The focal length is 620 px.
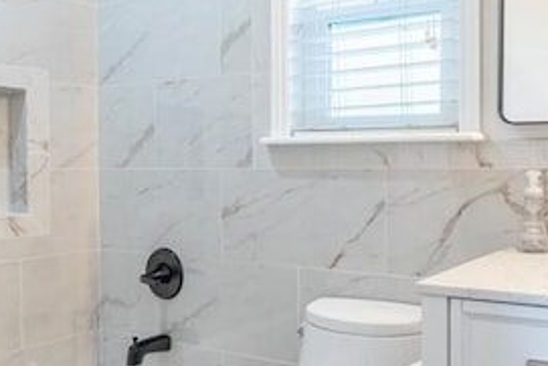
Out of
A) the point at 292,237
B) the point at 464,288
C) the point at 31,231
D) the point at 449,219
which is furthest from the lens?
the point at 31,231

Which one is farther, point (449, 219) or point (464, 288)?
point (449, 219)

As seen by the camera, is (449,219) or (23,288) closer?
(449,219)

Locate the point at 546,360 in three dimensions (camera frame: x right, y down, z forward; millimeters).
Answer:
(474, 310, 1009)

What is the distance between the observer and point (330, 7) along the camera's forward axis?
189 cm

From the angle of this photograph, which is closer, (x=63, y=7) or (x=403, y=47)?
(x=403, y=47)

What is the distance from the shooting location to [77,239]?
2.43 m

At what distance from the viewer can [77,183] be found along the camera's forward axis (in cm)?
244

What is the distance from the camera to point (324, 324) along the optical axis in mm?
1702

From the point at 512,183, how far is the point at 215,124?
102cm

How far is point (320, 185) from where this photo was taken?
74.3 inches

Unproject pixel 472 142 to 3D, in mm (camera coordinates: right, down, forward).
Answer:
(528, -108, 1580)

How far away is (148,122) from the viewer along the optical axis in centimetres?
232

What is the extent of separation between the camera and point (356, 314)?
5.49ft

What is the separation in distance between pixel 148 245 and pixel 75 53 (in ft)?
2.43

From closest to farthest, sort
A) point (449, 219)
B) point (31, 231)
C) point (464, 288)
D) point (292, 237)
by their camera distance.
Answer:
point (464, 288), point (449, 219), point (292, 237), point (31, 231)

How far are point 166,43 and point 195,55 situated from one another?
5.5 inches

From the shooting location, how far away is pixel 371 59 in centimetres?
181

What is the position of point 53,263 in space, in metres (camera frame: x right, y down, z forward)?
(-0.75, 0.28, 2.37)

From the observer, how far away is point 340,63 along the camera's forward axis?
1.87 meters

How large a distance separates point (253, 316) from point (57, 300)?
0.76 metres

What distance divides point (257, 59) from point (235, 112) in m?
0.19

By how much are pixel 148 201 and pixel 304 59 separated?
789 millimetres
